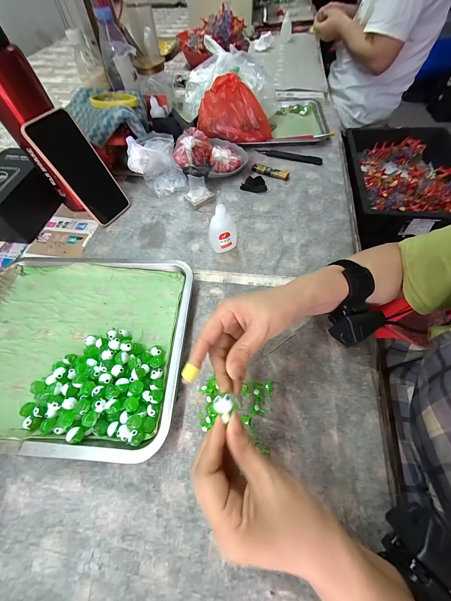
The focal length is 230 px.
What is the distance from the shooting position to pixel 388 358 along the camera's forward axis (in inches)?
14.74

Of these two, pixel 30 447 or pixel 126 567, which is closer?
pixel 126 567

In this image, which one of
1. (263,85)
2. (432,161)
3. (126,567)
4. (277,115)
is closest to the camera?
(126,567)

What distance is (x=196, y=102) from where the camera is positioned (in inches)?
20.98

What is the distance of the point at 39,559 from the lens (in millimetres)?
211

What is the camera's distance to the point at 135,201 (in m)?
0.460

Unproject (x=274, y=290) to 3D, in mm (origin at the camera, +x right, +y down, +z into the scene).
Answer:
(48, -9, 222)

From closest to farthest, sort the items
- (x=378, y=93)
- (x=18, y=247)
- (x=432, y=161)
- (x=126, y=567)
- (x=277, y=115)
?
(x=126, y=567) → (x=18, y=247) → (x=277, y=115) → (x=432, y=161) → (x=378, y=93)

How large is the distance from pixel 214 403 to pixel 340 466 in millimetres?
166

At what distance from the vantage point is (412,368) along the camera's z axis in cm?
36.2

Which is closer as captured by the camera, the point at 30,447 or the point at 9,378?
the point at 30,447

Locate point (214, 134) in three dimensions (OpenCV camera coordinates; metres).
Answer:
(-0.024, -0.365, 0.497)

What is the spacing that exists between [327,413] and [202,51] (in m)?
1.095

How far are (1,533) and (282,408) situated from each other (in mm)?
306

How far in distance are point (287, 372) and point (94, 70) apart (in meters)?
0.742

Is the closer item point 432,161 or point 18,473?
point 18,473

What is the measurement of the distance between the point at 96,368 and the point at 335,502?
0.293 m

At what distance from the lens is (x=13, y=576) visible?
0.678 feet

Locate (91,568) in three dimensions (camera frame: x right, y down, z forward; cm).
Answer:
(-12.2, 24.5, 20.8)

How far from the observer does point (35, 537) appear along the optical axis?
22.0cm

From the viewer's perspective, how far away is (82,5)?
0.502 meters

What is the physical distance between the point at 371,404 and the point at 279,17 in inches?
64.64

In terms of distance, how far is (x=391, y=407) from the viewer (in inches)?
12.83
